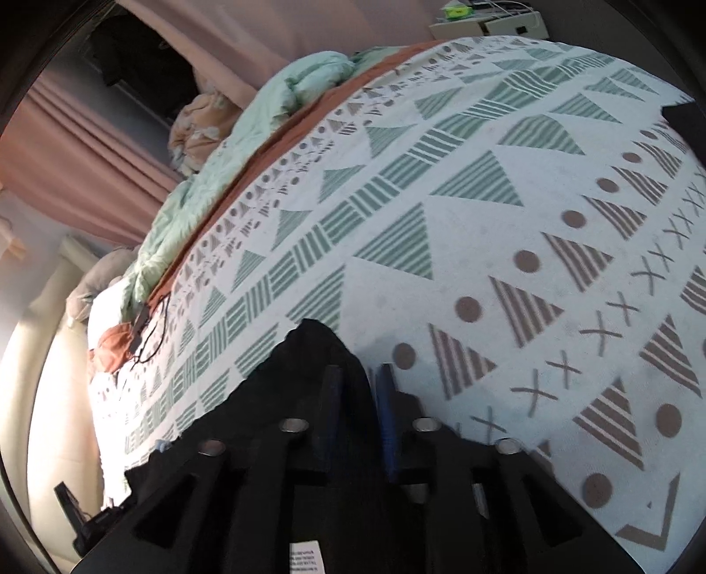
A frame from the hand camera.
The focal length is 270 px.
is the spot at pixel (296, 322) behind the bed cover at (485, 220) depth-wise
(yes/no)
yes

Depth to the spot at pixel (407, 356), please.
0.153 m

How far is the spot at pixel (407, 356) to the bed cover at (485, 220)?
0.102 m

